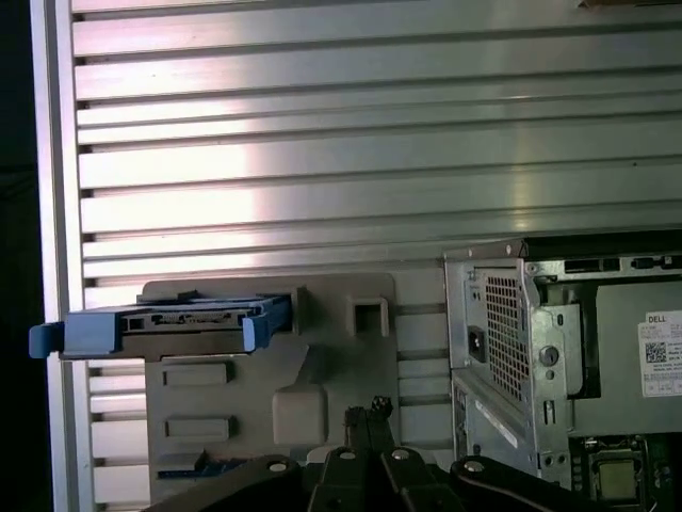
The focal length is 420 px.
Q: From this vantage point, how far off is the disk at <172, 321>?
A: 21.7 cm
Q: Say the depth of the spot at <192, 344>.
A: 21.5 cm
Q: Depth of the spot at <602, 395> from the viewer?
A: 21.0 cm
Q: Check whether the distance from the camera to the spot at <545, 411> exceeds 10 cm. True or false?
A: true
